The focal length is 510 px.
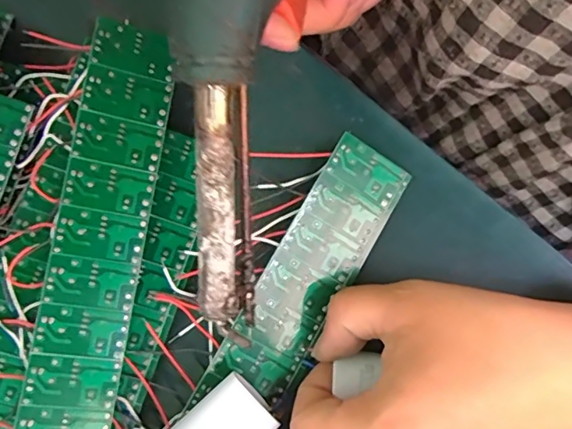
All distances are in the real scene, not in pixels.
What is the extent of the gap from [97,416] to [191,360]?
45mm

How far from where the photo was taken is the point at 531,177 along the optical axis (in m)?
0.26

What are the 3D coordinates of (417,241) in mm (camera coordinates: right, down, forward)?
(61, 13, 236)

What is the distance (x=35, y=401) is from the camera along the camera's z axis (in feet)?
0.67

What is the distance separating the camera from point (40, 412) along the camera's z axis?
0.672ft

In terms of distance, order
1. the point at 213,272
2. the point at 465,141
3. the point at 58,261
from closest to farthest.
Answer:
the point at 213,272 → the point at 58,261 → the point at 465,141

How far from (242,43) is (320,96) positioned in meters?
0.10

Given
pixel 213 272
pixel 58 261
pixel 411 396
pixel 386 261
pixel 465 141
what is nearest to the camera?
pixel 411 396

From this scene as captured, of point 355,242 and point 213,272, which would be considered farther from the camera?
point 355,242

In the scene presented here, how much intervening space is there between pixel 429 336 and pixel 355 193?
0.08 m

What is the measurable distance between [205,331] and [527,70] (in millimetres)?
173

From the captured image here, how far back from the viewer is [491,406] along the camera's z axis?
159 mm

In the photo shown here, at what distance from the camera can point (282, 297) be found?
22.5 cm

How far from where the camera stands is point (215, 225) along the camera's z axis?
177 millimetres

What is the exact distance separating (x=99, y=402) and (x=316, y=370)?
90 mm

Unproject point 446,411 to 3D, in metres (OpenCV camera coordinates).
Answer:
(0.051, 0.063, 0.158)

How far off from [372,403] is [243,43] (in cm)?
12.2

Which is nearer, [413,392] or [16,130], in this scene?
[413,392]

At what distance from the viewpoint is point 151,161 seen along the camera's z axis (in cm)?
22.7

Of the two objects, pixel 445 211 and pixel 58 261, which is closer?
pixel 58 261

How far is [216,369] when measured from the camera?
0.22m

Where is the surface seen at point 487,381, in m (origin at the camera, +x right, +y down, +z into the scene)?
(0.066, 0.055, 0.162)

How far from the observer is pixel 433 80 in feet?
0.79
